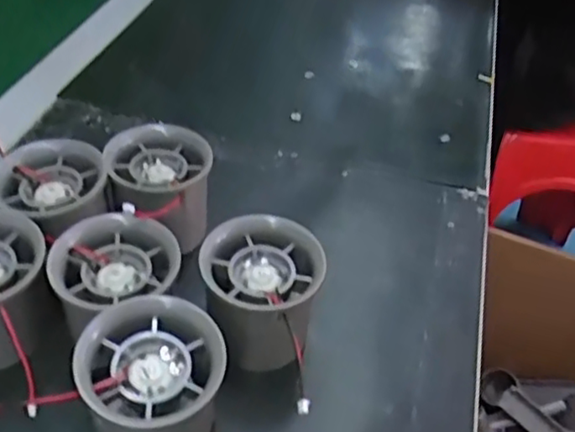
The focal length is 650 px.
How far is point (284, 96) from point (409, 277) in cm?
18.4

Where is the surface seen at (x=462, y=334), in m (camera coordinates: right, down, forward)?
(0.090, 0.061, 0.335)

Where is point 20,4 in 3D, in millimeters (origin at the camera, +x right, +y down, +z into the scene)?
(-285, -226, 694)

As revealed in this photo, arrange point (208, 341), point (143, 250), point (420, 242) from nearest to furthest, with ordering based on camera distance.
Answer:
point (208, 341) < point (143, 250) < point (420, 242)

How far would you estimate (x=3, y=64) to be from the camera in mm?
737

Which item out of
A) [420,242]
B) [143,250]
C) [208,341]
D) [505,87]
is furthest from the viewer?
[505,87]

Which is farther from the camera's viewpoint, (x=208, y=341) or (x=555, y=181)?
(x=555, y=181)

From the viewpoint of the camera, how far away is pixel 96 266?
0.30 m

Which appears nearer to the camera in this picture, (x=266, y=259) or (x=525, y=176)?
(x=266, y=259)

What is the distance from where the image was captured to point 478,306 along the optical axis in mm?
358

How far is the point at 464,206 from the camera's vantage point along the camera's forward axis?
411 millimetres

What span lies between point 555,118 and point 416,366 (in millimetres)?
874

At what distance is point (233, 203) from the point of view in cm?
41.1

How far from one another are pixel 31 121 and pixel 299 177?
18.7cm

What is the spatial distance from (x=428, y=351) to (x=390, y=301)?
40 millimetres

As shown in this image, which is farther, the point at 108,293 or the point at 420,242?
the point at 420,242

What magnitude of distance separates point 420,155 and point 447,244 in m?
0.09

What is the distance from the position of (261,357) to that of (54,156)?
149mm

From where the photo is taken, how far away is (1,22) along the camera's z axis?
709 millimetres

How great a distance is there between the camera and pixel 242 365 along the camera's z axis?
313 millimetres

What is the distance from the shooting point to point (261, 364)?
31.3 centimetres

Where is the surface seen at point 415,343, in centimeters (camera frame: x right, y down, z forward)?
(6.5, 6.5, 33.2)

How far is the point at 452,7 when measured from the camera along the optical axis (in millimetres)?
608
